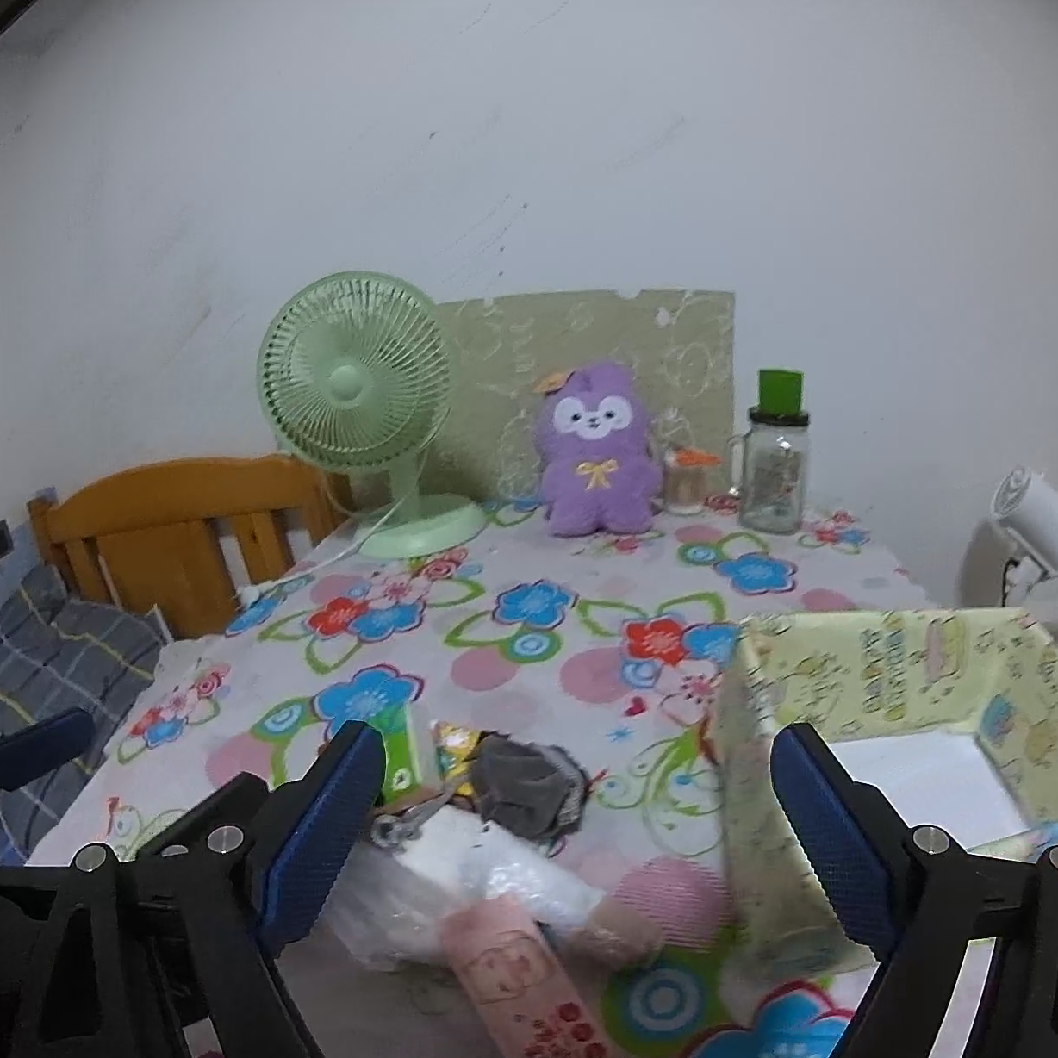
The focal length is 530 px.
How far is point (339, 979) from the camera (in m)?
0.18
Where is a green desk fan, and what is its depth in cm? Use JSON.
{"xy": [357, 364], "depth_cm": 44.9}
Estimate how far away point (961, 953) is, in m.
0.04
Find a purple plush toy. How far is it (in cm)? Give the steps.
Pixel: (602, 481)
Opposite edges: (540, 453), (647, 445)
Size in pixels = √((647 − 540)² + (453 − 445)²) = 107 px
Actual size ≈ 12.6 cm
Distance = focal length × actual size / size in pixels = 530 × 12.6 / 107 = 62.4 cm
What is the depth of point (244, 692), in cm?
37.3
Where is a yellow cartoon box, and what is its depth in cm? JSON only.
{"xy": [990, 675], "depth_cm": 25.2}
